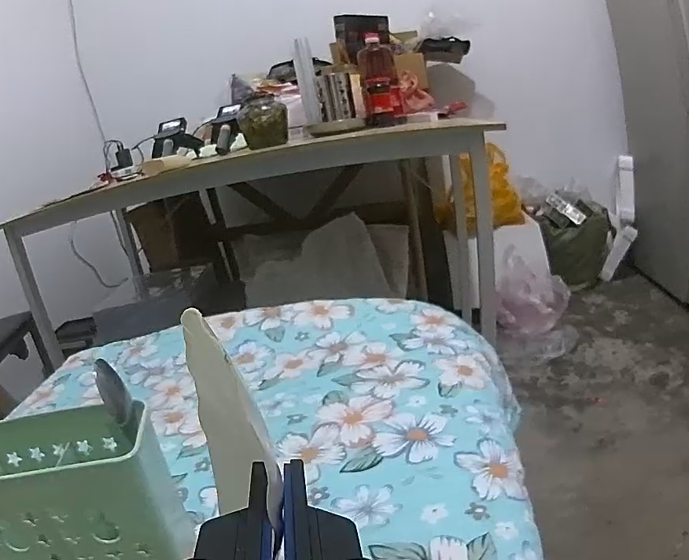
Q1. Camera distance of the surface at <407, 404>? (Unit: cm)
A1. 42.5cm

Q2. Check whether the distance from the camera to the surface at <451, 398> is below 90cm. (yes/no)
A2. yes

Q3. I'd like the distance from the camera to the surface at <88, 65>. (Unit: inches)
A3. 84.0in

